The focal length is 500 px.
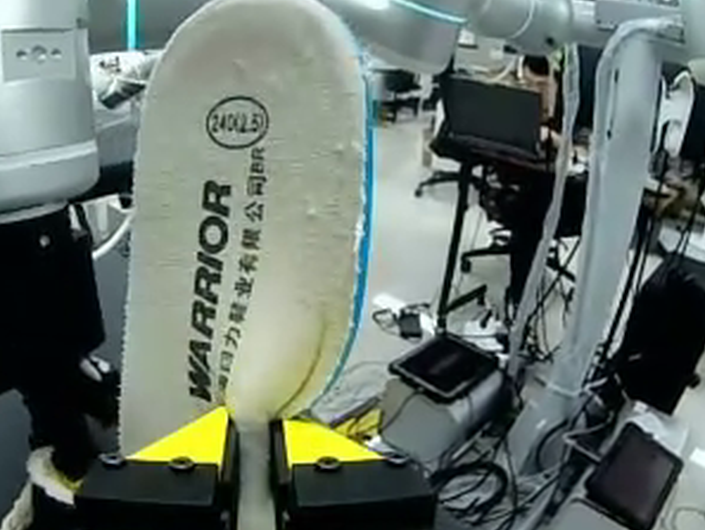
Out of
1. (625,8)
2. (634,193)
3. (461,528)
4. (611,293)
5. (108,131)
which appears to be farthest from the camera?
(108,131)

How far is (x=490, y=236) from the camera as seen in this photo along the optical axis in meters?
2.848

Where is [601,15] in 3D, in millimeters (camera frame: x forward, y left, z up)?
(793, -501, 455)

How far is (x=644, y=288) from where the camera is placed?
124.7cm

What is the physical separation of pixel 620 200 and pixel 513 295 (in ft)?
4.450

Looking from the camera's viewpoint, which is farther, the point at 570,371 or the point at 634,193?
the point at 570,371

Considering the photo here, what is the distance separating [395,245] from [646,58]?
7.145 feet

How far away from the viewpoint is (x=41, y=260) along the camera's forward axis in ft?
0.658

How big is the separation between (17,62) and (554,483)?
131.0cm

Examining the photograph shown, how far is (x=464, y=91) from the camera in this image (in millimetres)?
1707

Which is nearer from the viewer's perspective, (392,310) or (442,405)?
(442,405)

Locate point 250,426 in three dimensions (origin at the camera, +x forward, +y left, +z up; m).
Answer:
(0.109, 0.022, -0.037)

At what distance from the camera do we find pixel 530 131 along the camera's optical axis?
1598 mm

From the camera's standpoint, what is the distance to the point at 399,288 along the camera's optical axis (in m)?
2.434

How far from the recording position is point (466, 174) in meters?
1.901

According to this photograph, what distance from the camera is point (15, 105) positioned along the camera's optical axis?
0.161 metres

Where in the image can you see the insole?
(255, 219)

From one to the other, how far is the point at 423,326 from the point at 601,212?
1254 millimetres
